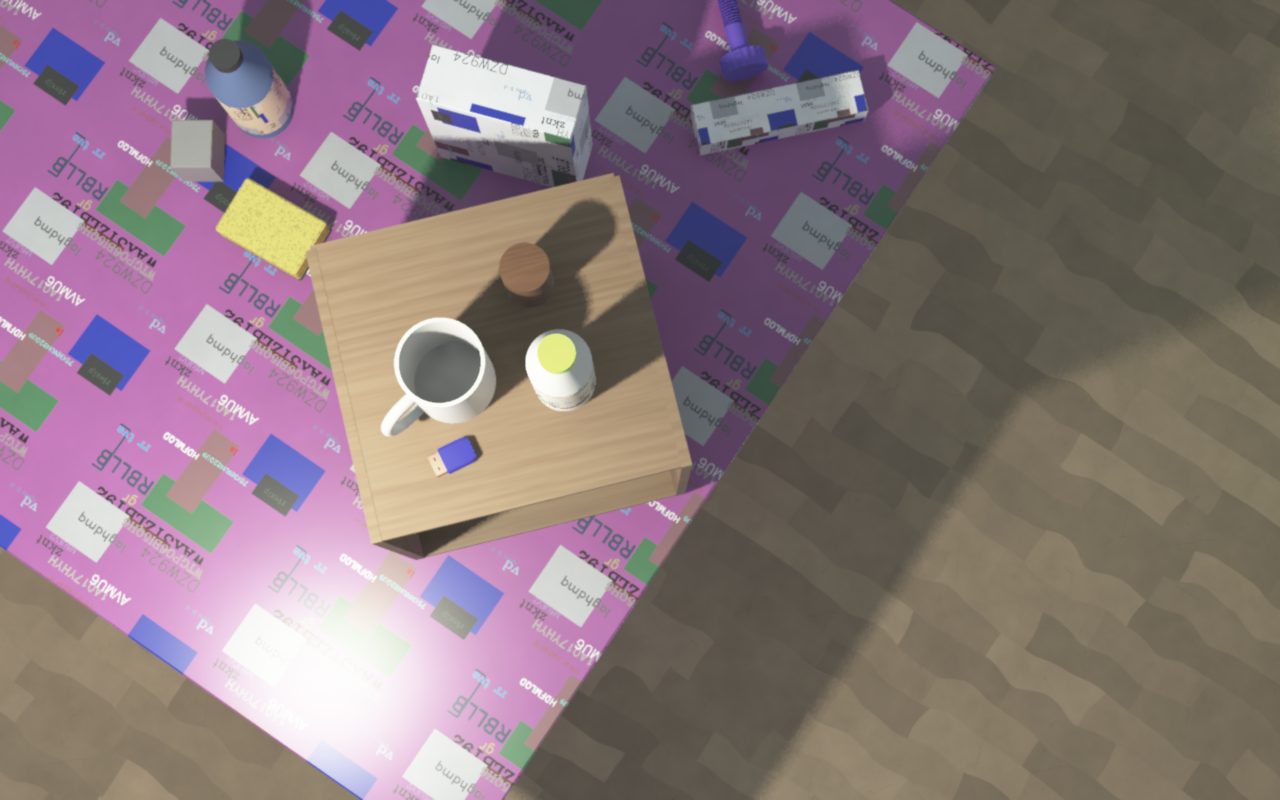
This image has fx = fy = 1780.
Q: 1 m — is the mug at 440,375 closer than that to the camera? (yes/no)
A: no
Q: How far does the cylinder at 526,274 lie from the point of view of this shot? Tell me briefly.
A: The cylinder at 526,274 sits 1.47 m from the camera.
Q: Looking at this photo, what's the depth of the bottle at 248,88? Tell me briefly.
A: The bottle at 248,88 is at a depth of 1.73 m.
